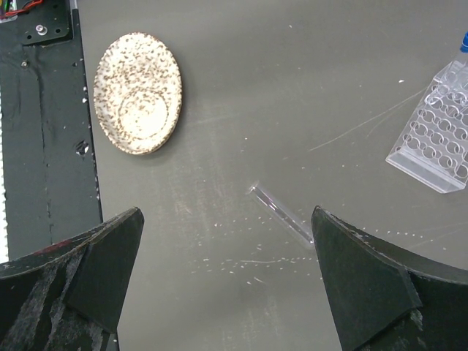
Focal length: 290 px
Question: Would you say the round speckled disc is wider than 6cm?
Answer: yep

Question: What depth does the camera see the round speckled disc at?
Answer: 37.3cm

